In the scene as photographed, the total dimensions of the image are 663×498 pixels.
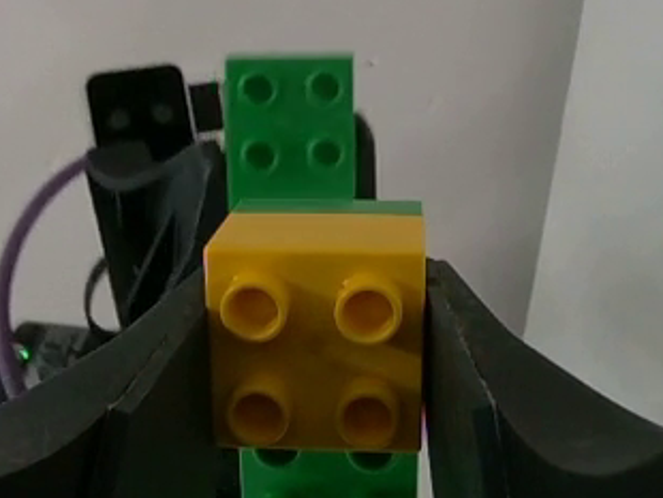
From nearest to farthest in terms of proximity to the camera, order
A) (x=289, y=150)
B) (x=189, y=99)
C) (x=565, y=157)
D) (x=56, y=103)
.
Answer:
(x=289, y=150)
(x=189, y=99)
(x=565, y=157)
(x=56, y=103)

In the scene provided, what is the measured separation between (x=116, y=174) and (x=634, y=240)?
1.197 ft

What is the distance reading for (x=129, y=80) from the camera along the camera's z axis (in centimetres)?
35.1

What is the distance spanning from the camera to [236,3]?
2.435ft

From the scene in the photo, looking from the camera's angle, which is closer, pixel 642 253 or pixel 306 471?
pixel 306 471

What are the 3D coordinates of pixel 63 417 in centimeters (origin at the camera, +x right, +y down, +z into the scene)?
(-2.6, 1.6, 8.4)

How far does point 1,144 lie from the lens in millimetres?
761

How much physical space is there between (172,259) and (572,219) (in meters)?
0.475

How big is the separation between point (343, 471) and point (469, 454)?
0.231 feet

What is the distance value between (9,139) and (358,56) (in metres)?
0.323

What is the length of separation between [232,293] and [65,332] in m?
0.271

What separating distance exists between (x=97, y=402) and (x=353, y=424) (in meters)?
0.049

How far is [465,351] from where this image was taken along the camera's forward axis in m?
0.100

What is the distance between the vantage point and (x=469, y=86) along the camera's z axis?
76.7cm

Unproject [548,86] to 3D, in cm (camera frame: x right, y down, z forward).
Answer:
(20.2, -15.1, 77.0)

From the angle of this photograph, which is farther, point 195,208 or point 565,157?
point 565,157

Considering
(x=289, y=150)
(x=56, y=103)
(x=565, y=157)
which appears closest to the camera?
(x=289, y=150)

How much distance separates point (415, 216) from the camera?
0.137 metres

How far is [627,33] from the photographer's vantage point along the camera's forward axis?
0.585 meters

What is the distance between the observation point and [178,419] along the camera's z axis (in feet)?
0.340

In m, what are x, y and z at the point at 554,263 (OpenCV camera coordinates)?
(0.184, 0.012, 0.695)

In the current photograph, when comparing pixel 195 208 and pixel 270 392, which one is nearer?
pixel 270 392

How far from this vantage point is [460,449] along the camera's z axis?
9.0cm
